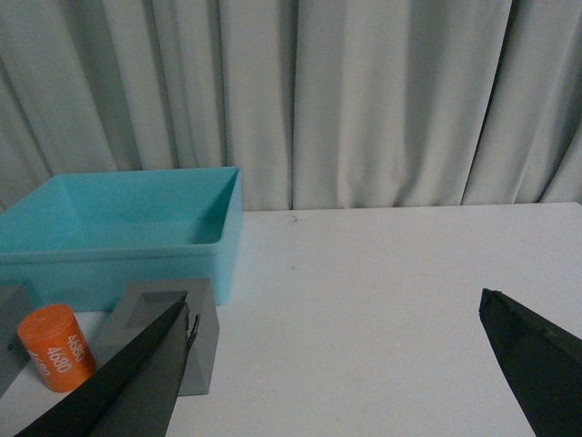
Q: Give me the side offset to the cylinder, measured from the fingertips. Give it in cm. Just the number. Use signs: + is right.
A: -23.4
Q: Measure how far the cylinder sits above or below the gripper's centerline in the wrist view. Give it in cm. Just the number. Positive means up.
A: -18.6
